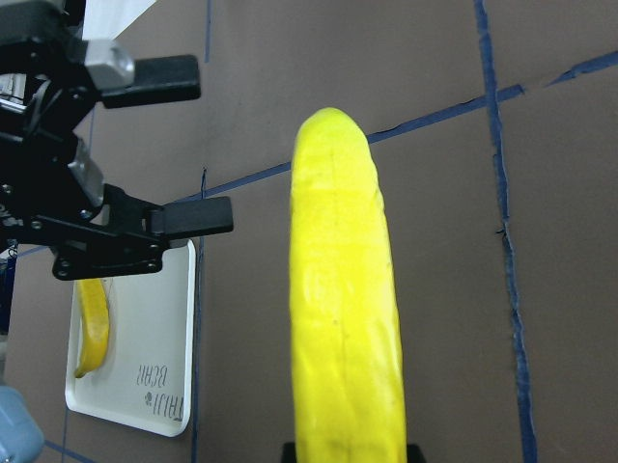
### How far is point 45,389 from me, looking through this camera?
about 88.5 cm

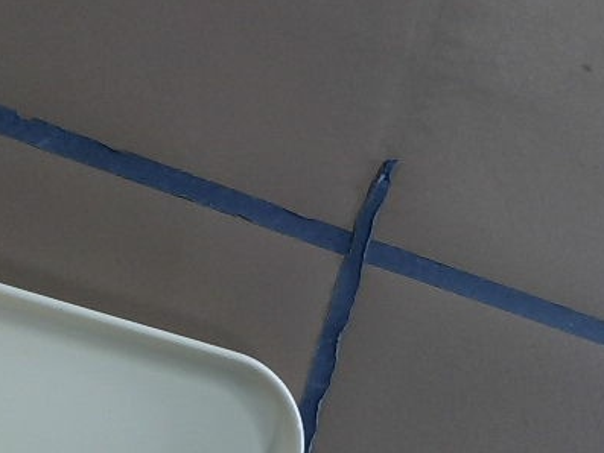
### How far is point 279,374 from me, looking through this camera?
about 26.9 cm

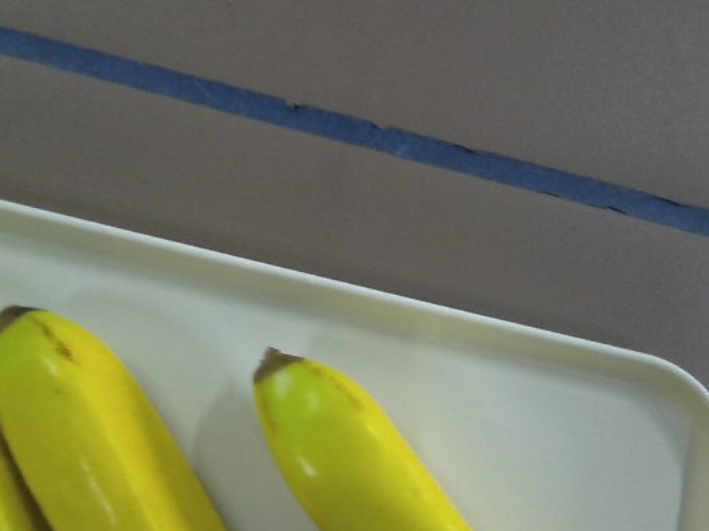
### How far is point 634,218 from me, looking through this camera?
about 21.9 cm

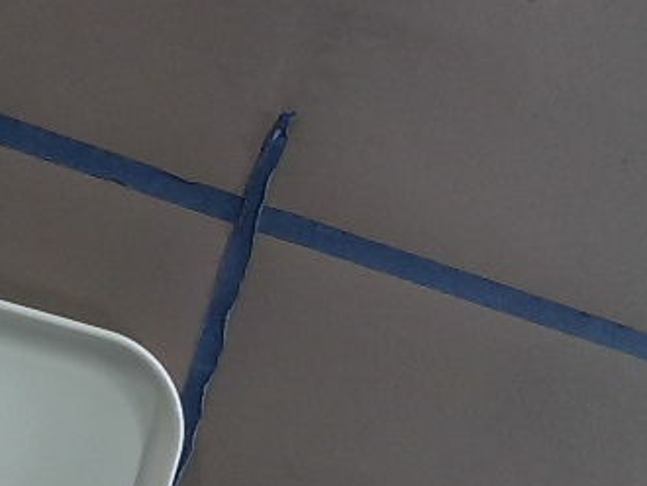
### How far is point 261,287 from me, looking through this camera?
about 32.4 cm

